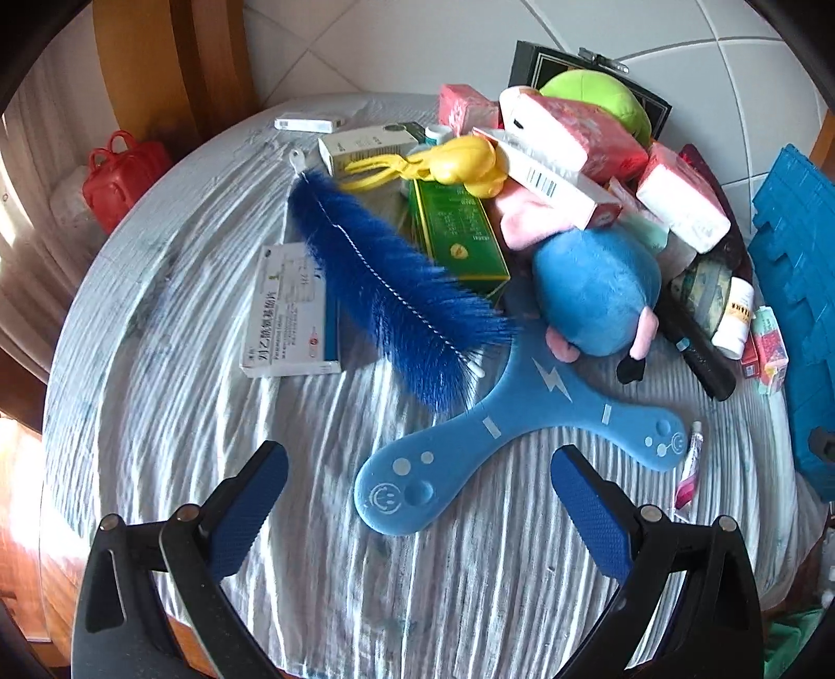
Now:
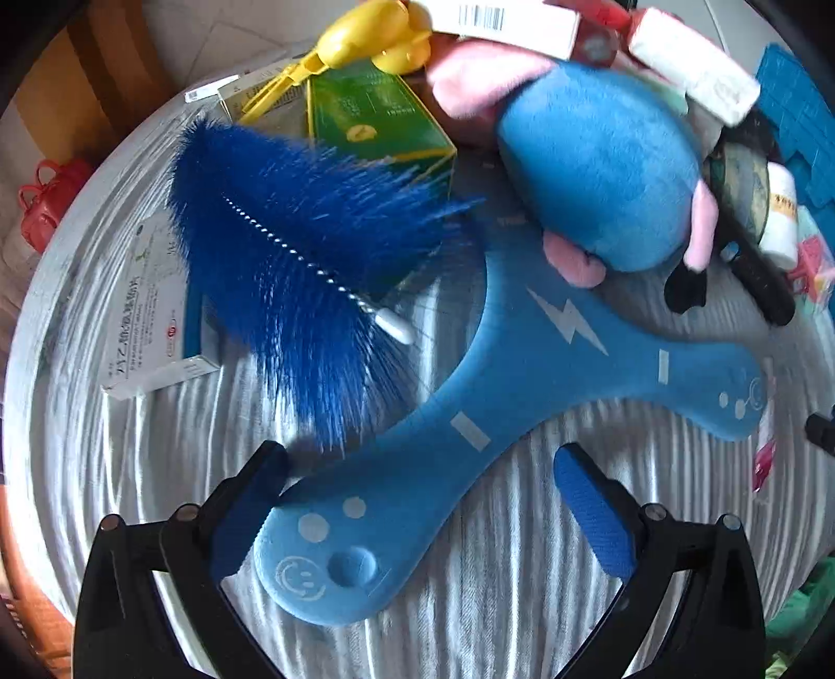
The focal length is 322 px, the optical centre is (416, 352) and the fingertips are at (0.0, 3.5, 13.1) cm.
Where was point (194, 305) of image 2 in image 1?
[331, 326]
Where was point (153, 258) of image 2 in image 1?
[287, 282]
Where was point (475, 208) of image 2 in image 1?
[512, 304]
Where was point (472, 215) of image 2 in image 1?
[509, 309]
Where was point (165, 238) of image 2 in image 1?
[297, 270]
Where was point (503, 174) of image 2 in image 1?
[533, 286]
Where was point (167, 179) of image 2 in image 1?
[276, 208]
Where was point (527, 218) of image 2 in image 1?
[540, 316]
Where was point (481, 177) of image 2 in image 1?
[518, 281]
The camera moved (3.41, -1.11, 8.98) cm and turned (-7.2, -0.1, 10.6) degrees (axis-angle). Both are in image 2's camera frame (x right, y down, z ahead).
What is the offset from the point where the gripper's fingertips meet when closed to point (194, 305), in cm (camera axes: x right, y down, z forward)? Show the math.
Match in image 1: (331, 326)
Lens distortion: too large to triangulate
Depth by eye ≈ 12.1 cm
Right of the camera ≈ -10.2 cm
Down from the camera ≈ -2.2 cm
From the fingertips = (right, down, depth) − fingertips = (-10.2, -2.2, 12.1) − (0.0, 3.5, 13.1) = (-10.2, -5.7, -1.0) cm
Between the fingers? no
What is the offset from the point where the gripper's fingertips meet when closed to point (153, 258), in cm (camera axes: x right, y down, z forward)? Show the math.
Match in image 1: (287, 282)
Lens distortion: too large to triangulate
Depth by eye ≈ 14.1 cm
Right of the camera ≈ -16.1 cm
Down from the camera ≈ -5.8 cm
From the fingertips = (right, down, depth) − fingertips = (-16.1, -5.8, 14.1) − (0.0, 3.5, 13.1) = (-16.1, -9.3, 1.0) cm
Between the fingers? no
